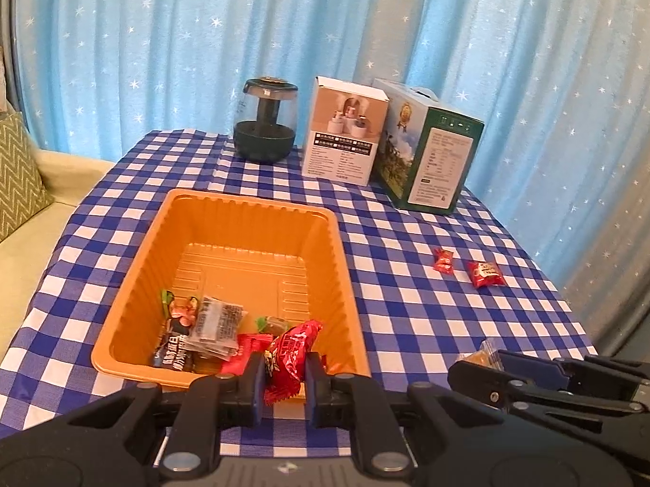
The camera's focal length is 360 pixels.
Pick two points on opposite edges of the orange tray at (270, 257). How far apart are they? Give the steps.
Actual span ≈ 21.3 cm
Edges: (123, 281), (356, 308)
Span in pixels = √((356 − 123)² + (308 − 281)²) = 235 px
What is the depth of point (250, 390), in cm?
10.0
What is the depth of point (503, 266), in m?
0.540
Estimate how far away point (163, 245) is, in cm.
37.2
